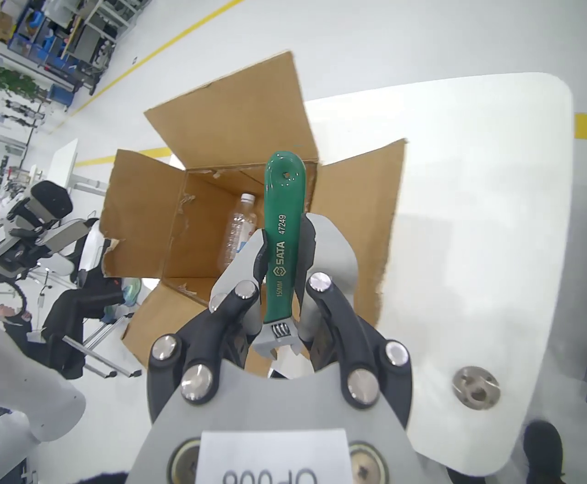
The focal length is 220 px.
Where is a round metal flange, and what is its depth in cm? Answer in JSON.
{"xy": [476, 388], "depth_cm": 26.3}
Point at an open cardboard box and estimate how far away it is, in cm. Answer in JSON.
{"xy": [136, 216], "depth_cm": 39.6}
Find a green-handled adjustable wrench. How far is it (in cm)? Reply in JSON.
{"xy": [282, 228], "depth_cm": 12.1}
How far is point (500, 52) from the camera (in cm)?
77.8
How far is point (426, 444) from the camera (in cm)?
29.3
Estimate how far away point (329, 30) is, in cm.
125.1
